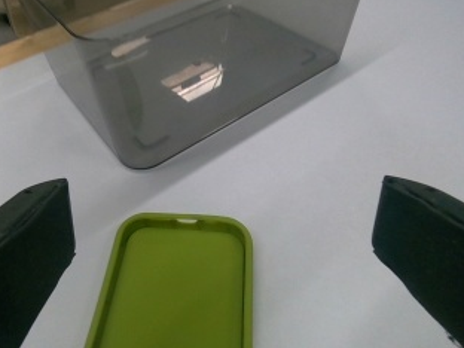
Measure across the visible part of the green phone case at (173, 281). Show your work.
Actual span ≈ 7.6 cm
Opposite edges: (104, 281), (252, 281)
Span in pixels = 252 - 104 = 148 px
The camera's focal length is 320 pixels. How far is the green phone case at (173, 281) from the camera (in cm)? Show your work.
Distance from the camera = focal length * actual span / span in pixels = 320 * 7.6 / 148 = 16.4 cm
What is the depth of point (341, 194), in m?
0.20
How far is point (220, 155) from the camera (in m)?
0.23
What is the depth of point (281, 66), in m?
0.24
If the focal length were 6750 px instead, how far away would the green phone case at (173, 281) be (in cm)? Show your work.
Distance from the camera = focal length * actual span / span in pixels = 6750 * 7.6 / 148 = 346.6 cm
